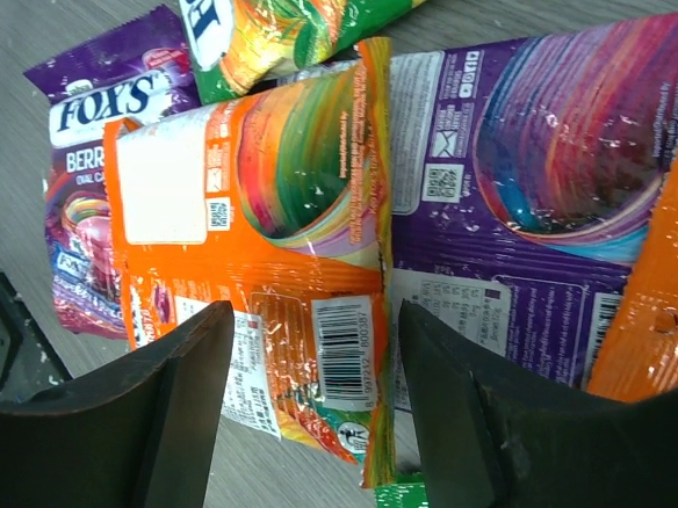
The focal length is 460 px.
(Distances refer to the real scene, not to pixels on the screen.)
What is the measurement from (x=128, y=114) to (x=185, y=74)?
0.04 m

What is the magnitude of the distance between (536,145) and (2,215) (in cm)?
40.7

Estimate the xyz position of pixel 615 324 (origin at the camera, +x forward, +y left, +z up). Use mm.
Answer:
(121, -73, -18)

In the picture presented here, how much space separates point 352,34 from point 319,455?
6.91 inches

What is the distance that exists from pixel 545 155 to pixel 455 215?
30mm

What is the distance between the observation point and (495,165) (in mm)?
138

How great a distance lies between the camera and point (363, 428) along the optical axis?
148 millimetres

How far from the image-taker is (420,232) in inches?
5.77

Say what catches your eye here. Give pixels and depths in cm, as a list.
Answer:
- orange packet (281, 204): 14.9 cm

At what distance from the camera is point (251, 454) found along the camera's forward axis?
228 millimetres

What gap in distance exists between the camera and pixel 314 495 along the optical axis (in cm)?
20.8

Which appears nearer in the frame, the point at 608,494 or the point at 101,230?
the point at 608,494

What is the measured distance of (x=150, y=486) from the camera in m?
0.08

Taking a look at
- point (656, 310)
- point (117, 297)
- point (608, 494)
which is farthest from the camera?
point (117, 297)

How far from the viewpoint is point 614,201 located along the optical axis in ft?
0.40

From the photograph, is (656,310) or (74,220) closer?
(656,310)

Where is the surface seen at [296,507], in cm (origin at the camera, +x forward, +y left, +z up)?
(21.4, 2.0, -12.1)

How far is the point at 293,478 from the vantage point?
21.4 centimetres
